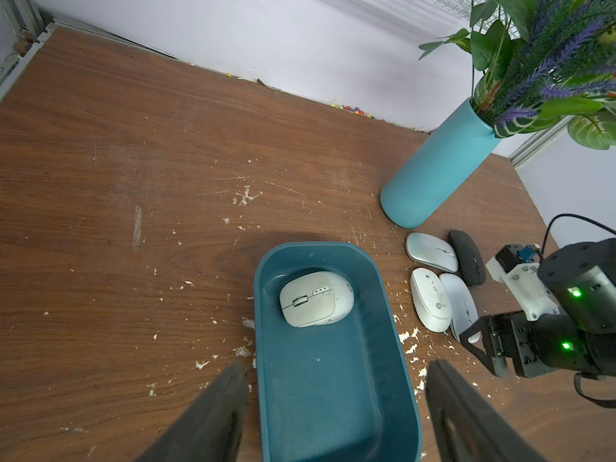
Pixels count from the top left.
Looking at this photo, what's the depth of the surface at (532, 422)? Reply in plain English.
The surface at (532, 422) lies at roughly 37 cm from the camera.
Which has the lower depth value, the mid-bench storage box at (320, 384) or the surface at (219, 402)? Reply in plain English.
Of the two, the mid-bench storage box at (320, 384) and the surface at (219, 402), the one nearest the camera is the surface at (219, 402).
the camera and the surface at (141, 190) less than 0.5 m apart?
Yes
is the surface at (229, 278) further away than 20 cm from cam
Yes
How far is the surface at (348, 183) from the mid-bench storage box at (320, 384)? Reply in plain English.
The real-world distance between the surface at (348, 183) and the mid-bench storage box at (320, 384) is approximately 32 cm.
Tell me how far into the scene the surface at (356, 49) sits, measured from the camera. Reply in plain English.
The surface at (356, 49) lies at roughly 52 cm from the camera.
